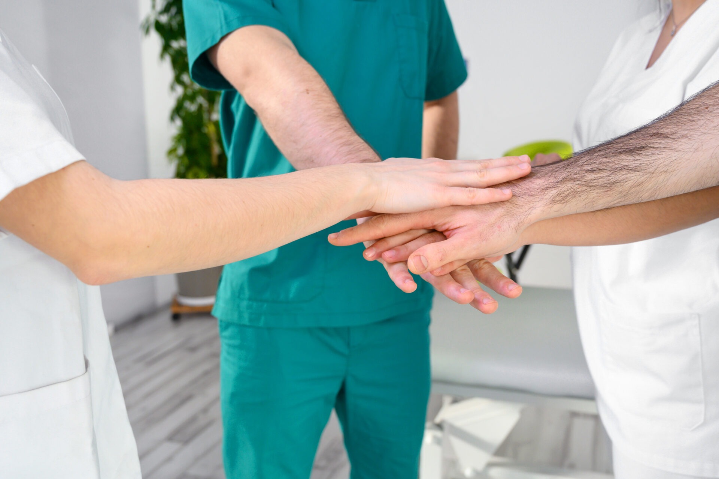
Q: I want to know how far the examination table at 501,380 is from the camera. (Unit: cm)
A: About 213.7 cm
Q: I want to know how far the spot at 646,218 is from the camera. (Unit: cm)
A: About 160.8 cm
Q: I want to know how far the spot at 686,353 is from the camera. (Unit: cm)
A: About 160.1 cm
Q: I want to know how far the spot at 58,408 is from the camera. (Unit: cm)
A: About 123.1 cm
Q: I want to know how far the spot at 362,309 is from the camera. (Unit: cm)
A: About 174.2 cm
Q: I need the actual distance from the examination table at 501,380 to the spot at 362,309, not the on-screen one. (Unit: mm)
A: About 575 mm
